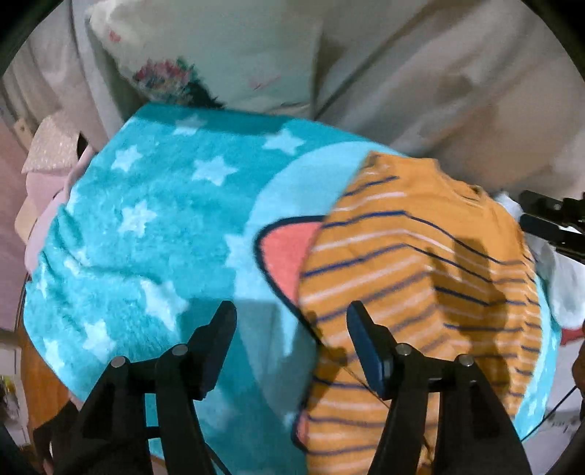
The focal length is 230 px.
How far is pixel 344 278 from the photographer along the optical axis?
20.5cm

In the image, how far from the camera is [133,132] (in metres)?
0.272

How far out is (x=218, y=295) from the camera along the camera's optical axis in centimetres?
21.0

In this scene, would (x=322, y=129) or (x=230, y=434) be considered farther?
(x=322, y=129)

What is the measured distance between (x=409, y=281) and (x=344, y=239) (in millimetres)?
81

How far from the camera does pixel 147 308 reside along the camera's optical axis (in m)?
0.193

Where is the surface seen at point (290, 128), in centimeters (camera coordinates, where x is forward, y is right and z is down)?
(30.6, -0.1, -17.7)

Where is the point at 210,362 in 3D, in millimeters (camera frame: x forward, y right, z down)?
(77, -32, 46)

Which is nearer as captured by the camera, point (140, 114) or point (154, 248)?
point (154, 248)

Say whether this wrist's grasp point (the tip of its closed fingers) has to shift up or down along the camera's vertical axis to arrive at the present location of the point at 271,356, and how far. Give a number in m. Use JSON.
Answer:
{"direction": "down", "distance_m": 0.070}

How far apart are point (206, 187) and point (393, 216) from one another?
8.74 inches

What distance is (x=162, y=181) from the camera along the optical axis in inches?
9.72

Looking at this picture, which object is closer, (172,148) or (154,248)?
(154,248)

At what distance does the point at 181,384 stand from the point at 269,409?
0.156 m

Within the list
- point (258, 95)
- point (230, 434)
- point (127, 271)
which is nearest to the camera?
point (230, 434)

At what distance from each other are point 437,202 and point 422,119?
0.137 meters

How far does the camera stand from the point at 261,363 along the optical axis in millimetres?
190

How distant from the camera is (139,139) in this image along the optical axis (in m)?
0.268

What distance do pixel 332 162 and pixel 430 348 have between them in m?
0.258

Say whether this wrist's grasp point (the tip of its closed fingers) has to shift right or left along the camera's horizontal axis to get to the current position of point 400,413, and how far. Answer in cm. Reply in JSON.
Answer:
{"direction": "right", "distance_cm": 3.0}

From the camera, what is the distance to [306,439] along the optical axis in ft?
0.515

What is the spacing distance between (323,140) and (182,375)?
0.325 metres

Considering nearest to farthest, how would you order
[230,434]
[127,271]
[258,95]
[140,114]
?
[230,434] < [127,271] < [258,95] < [140,114]

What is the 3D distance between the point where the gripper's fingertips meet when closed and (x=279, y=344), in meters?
0.091

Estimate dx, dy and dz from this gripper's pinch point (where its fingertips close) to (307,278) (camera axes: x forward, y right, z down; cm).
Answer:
(7.8, 1.5, -0.4)

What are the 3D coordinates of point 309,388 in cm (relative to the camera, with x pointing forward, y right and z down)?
(18.4, 1.7, 13.7)

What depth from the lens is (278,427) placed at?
165mm
